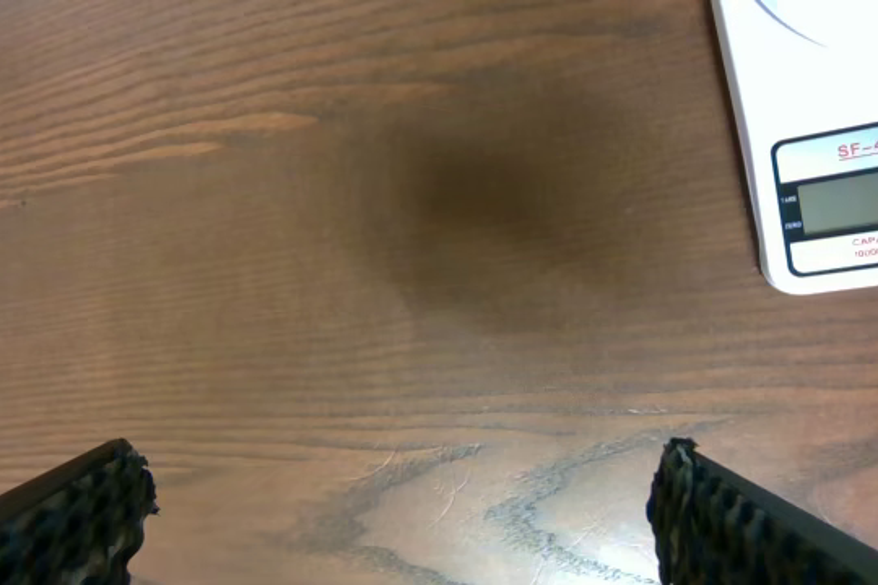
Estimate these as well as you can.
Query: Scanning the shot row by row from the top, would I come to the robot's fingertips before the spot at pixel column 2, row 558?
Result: yes
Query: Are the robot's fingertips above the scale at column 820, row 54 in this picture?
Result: no
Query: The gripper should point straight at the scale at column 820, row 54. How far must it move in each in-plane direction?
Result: 16.5 cm to the right, then 6.6 cm up
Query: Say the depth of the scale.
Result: 20.6 cm
